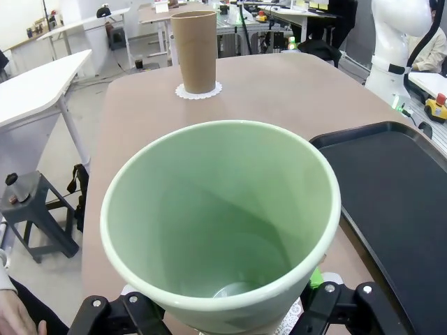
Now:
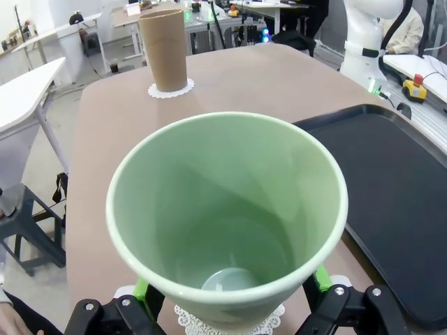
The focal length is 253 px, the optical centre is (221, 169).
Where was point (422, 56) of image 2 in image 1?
[445, 76]
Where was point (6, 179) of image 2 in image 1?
[22, 165]
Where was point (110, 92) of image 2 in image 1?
[136, 89]
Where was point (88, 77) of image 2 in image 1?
[112, 70]
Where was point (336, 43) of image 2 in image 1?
[361, 55]
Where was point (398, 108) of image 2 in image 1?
[420, 127]
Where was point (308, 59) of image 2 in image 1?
[334, 71]
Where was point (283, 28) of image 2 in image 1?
[310, 37]
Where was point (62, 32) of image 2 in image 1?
[88, 24]
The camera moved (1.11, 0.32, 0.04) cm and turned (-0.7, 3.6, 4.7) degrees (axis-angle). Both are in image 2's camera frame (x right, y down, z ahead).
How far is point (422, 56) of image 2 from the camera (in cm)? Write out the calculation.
Same point in image 1: (445, 76)
Lens distortion: too large to triangulate
Depth: about 95.5 cm
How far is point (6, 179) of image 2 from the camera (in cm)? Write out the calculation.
Same point in image 1: (22, 165)
Lens distortion: too large to triangulate
Depth: about 166.7 cm
